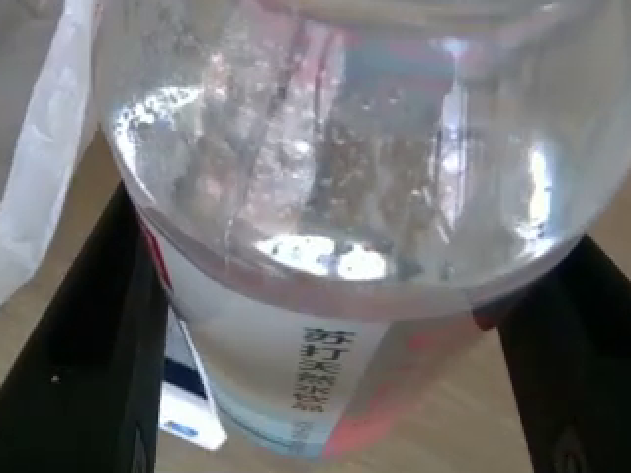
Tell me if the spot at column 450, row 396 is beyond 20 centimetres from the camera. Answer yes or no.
Yes
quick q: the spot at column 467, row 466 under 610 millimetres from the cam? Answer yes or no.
Yes
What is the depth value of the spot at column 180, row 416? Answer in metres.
0.348 metres
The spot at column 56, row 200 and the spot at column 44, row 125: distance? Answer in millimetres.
41 millimetres
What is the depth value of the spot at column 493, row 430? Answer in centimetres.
44.9 centimetres
